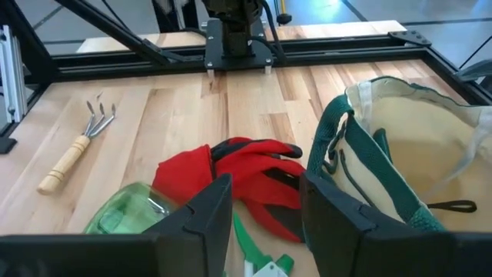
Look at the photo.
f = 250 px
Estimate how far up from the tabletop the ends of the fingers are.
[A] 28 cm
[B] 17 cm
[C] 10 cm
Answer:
B
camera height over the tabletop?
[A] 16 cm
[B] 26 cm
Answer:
B
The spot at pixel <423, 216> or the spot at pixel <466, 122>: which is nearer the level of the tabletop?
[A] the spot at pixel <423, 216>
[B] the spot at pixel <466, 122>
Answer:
B
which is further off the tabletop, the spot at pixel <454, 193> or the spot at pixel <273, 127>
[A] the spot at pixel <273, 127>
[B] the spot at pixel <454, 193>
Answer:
B
